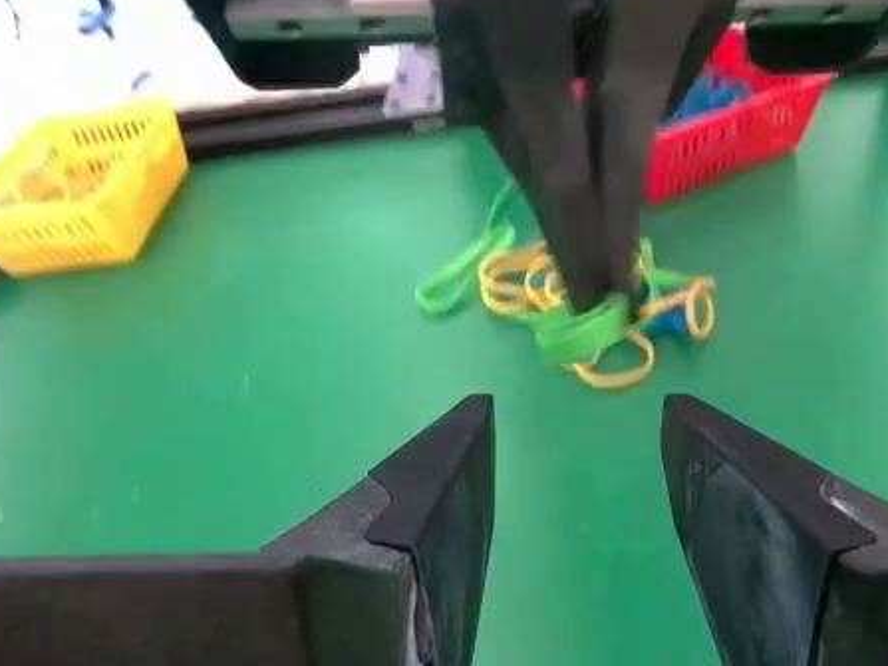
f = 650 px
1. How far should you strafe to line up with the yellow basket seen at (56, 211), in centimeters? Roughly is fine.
It comes to 30 centimeters left.
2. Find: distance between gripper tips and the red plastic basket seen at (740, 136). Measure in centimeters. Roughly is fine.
Around 35 centimeters, I'd say.
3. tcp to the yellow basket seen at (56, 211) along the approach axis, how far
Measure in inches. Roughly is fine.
Looks like 12 inches.
